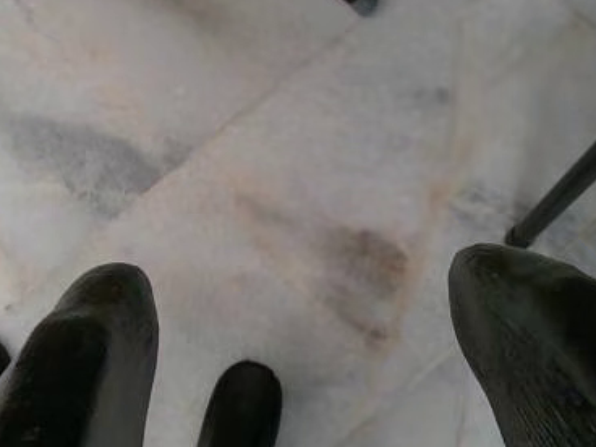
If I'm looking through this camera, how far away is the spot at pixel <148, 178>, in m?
approximately 0.684 metres

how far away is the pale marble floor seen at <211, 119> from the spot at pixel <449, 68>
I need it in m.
approximately 0.260 metres

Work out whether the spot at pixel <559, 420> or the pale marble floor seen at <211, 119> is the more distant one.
the pale marble floor seen at <211, 119>

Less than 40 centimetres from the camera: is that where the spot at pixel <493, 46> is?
no

